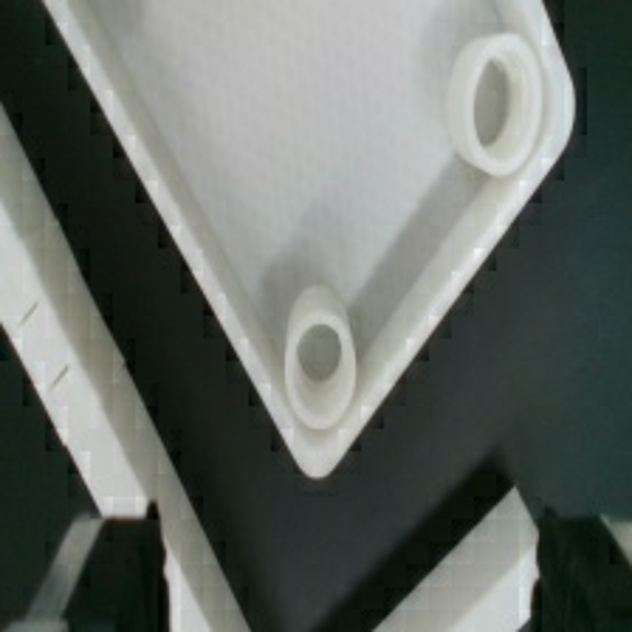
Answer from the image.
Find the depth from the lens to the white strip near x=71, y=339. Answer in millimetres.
199
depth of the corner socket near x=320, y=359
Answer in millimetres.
232
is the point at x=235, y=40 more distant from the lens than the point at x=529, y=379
no
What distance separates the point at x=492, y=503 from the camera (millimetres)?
252
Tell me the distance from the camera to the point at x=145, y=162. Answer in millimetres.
186
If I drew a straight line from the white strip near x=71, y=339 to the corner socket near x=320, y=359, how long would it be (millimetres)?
115
